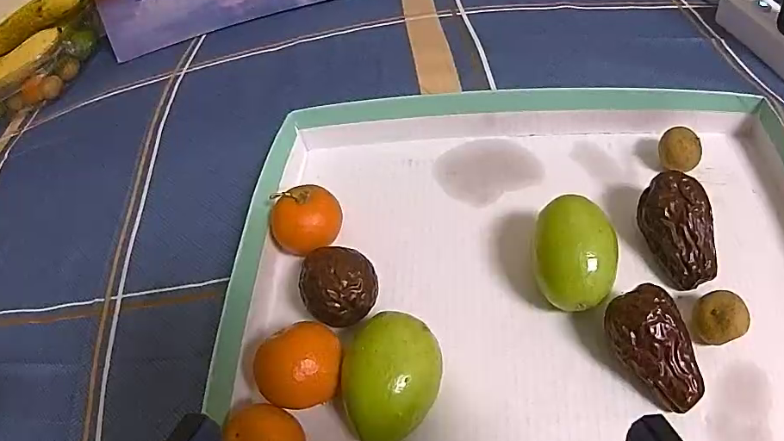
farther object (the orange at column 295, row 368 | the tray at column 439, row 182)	tray
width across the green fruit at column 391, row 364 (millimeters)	38
